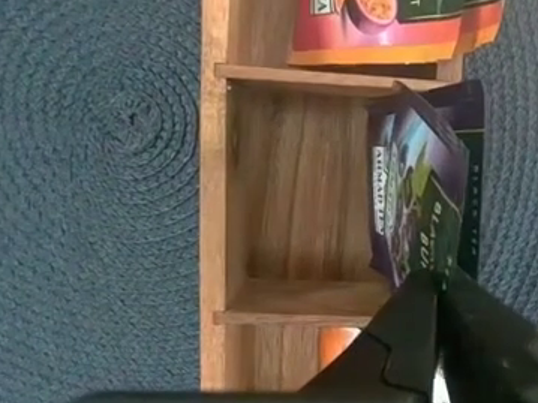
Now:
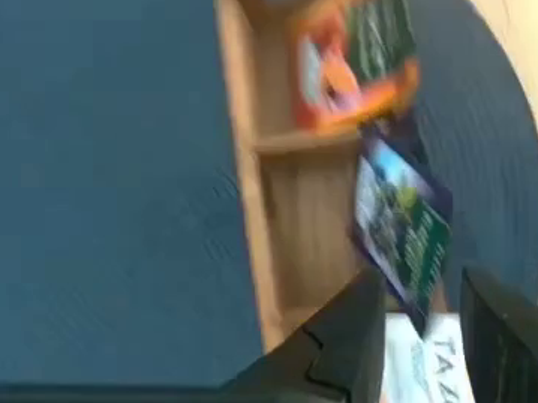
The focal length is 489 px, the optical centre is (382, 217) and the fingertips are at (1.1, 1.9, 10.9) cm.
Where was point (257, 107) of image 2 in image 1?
[242, 8]
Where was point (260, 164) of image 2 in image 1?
[231, 92]
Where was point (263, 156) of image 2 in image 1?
[238, 83]
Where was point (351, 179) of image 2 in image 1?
[357, 131]
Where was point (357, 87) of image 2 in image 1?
[395, 14]
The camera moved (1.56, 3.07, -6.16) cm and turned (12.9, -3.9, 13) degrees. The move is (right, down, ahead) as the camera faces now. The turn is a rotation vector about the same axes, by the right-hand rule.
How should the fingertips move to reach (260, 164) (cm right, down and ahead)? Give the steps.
Same point in image 1: (231, 92)
Lens distortion: small
Corrected for the turn = (231, 92) rotated by (-12.9, 3.9, -13) degrees = (259, 237)
Disparity in y = 237 - 164 = 73 px
Pixels from centre = 237 - 217 = 20 px
Depth = (focal length × move down - pixels from centre × move ahead) / disparity = (489 × 3.07 - 20 × (-6.16)) / 73 = (1501.23 - (-123.2)) / 73 = 1624.43 / 73 = 22.3 cm
Right of the camera = (x - centre x) × depth / focal length = (260 - 382) × 22.3 / 489 = -5.6 cm
Down from the camera = (y - centre y) × depth / focal length = (164 - 217) × 22.3 / 489 = -2.4 cm
From the fingertips = (right, down, depth) - fingertips = (-5.6, -2.4, 22.3) - (1.1, 1.9, 10.9) = (-6.7, -4.3, 11.4) cm
Is that point where the fingertips would close? no
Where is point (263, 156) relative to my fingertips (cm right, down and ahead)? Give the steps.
Same point in image 1: (238, 83)
Lens distortion: small
Corrected for the turn = (238, 83) rotated by (-12.9, 3.9, -13) degrees = (264, 227)
Disparity in y = 227 - 156 = 71 px
Pixels from centre = 227 - 217 = 10 px
Depth = (focal length × move down - pixels from centre × move ahead) / disparity = (489 × 3.07 - 10 × (-6.16)) / 71 = (1501.23 - (-61.6)) / 71 = 1562.83 / 71 = 22.0 cm
Right of the camera = (x - centre x) × depth / focal length = (263 - 382) × 22.0 / 489 = -5.4 cm
Down from the camera = (y - centre y) × depth / focal length = (156 - 217) × 22.0 / 489 = -2.7 cm
From the fingertips = (right, down, depth) - fingertips = (-5.4, -2.7, 22.0) - (1.1, 1.9, 10.9) = (-6.5, -4.6, 11.1) cm
Is that point where the fingertips would close? no
